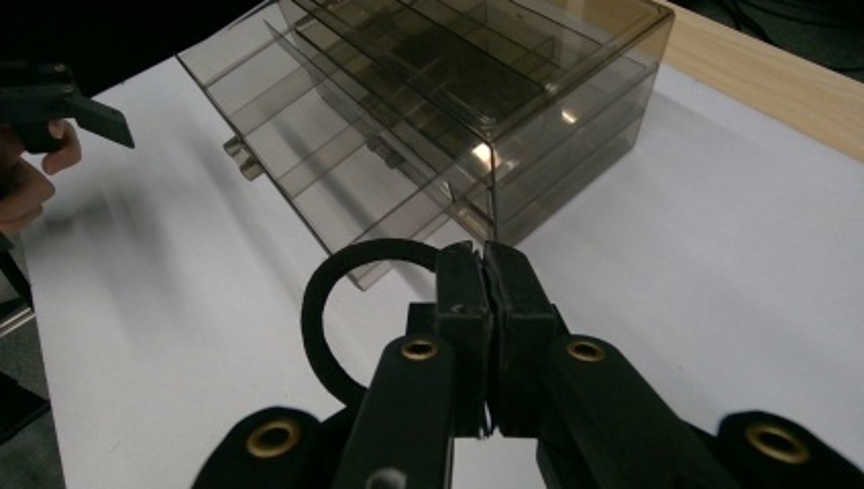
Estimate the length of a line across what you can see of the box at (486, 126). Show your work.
Actual size ~ 26.4 cm
Edge pixels: (233, 126), (638, 126)
Size in the image = 638 - 233 = 405 px
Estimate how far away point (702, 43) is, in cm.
35.9
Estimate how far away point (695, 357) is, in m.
0.235
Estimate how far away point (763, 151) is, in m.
0.297
